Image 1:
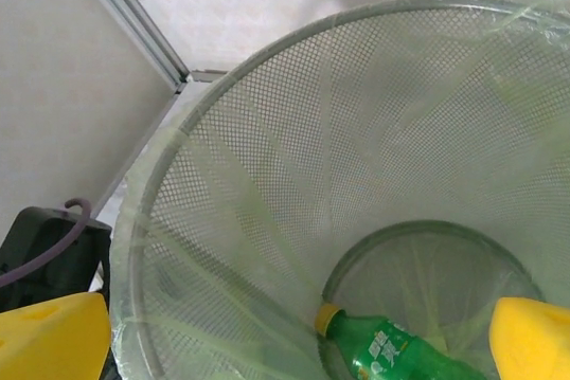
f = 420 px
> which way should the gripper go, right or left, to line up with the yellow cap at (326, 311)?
right
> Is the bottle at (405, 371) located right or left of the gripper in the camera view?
right
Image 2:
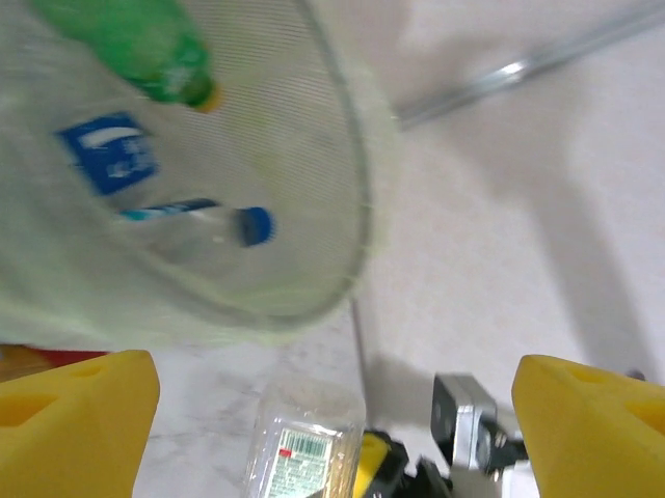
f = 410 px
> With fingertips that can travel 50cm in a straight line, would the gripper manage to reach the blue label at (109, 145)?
yes
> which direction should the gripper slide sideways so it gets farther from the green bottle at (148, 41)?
right
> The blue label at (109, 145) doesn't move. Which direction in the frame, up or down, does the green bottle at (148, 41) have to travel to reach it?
down
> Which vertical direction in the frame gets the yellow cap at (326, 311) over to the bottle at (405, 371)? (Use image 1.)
down
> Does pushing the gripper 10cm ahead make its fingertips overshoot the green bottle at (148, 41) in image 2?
no
